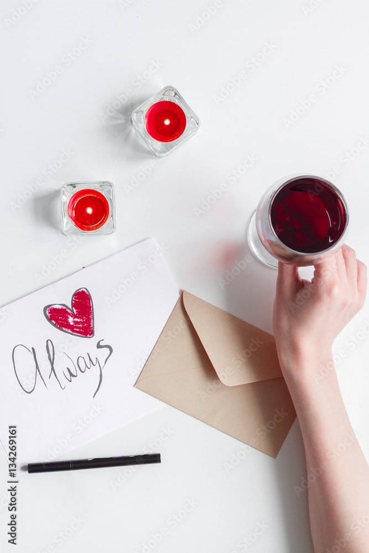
Checking: how far is the kraft paper envelope from my camera right now?
[A] 13.0 in [B] 22.1 in
[B] 22.1 in

What's the camera's distance to the envelope flap at (232, 344)?
[A] 44.9 in [B] 22.5 in
[B] 22.5 in

What's the depth to the wine glass?
[A] 76.3 in [B] 10.1 in [C] 38.9 in [D] 19.9 in
[D] 19.9 in

